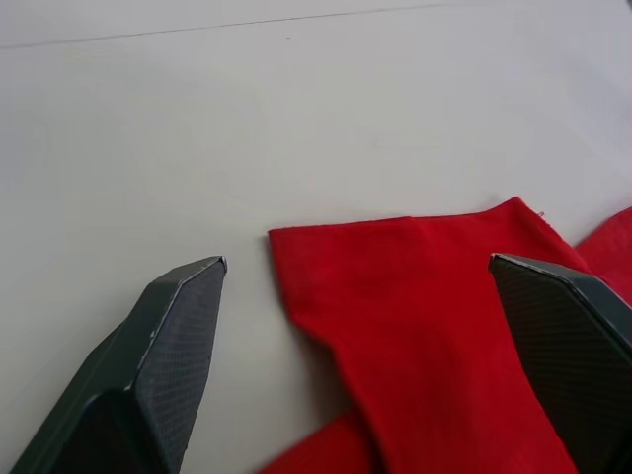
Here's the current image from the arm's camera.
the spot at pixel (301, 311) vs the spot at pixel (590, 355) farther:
the spot at pixel (301, 311)
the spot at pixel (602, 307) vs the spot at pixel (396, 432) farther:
the spot at pixel (396, 432)
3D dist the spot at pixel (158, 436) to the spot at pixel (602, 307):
8cm
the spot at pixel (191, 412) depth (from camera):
7cm
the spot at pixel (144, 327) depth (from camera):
6cm
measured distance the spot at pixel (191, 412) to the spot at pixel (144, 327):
2cm
